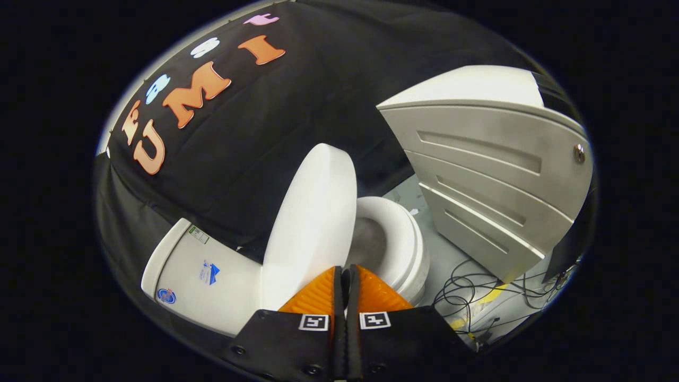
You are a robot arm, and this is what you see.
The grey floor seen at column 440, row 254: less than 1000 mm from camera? Yes.
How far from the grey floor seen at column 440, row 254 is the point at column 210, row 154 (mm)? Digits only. 1342
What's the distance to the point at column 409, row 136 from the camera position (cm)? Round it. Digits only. 30
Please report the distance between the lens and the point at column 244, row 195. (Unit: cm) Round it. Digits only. 103
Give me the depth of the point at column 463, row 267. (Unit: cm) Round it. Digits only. 42
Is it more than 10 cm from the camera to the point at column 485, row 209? Yes.
